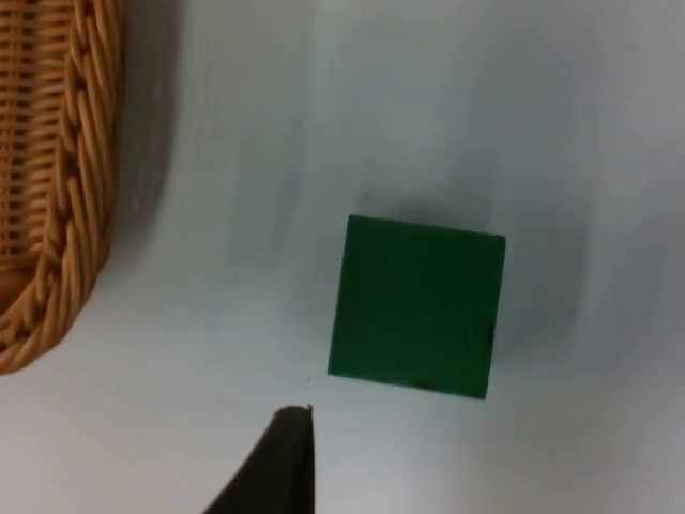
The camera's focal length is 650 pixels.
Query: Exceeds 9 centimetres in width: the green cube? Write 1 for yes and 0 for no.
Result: 0
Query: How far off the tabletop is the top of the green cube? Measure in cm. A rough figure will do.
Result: 5 centimetres.
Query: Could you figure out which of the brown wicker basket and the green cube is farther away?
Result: The brown wicker basket.
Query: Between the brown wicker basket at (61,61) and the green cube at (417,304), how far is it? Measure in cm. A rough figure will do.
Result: 17 centimetres.
